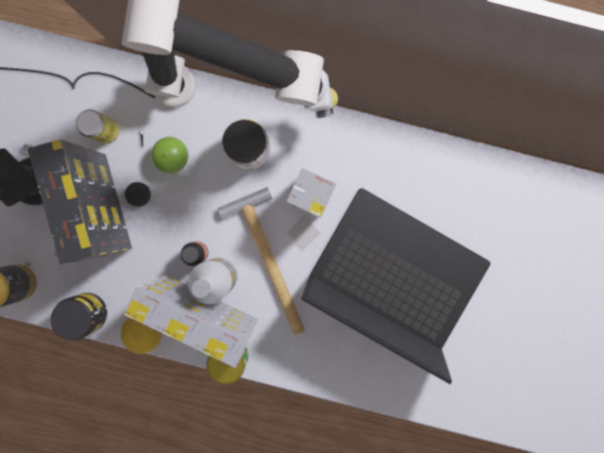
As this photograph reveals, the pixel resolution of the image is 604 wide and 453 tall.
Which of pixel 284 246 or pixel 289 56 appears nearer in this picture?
pixel 289 56

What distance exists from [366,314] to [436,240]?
0.711 feet

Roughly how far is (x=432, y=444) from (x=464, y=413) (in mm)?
980

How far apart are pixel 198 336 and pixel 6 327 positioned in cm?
144.9

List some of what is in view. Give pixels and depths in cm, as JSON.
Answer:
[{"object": "jar", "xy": [78, 316], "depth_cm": 146.5}]

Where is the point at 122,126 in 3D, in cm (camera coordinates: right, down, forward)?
(-36.7, -20.3, 158.3)

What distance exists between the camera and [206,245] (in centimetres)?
158.5

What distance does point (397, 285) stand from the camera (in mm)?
1573

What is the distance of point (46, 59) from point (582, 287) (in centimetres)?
118.9

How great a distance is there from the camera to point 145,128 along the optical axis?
5.195ft

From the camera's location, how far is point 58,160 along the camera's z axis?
1.283 m

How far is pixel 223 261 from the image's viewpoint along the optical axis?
1.482 m

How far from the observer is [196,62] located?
7.967 ft

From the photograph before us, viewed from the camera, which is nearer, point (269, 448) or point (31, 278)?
point (31, 278)

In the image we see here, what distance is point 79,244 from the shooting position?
1284 millimetres

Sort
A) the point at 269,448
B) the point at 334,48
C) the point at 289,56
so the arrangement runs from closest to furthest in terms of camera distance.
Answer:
1. the point at 289,56
2. the point at 334,48
3. the point at 269,448

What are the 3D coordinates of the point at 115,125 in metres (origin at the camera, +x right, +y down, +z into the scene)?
(-0.372, -0.201, 1.548)

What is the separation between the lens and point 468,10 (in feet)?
4.100
